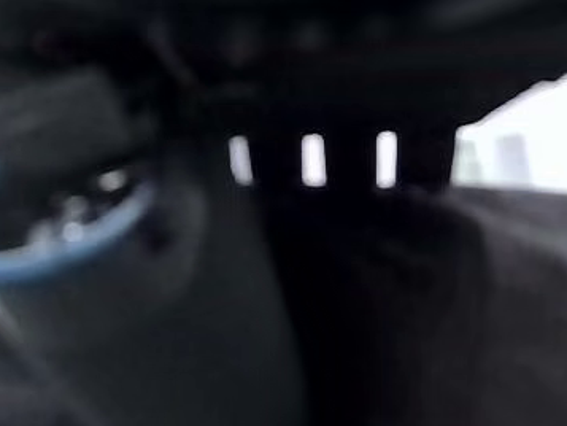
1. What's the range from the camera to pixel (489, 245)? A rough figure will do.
approximately 7 centimetres
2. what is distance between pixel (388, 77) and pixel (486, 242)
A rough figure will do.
approximately 3 centimetres
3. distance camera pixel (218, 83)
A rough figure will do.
approximately 6 centimetres
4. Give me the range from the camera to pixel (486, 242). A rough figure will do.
approximately 7 centimetres
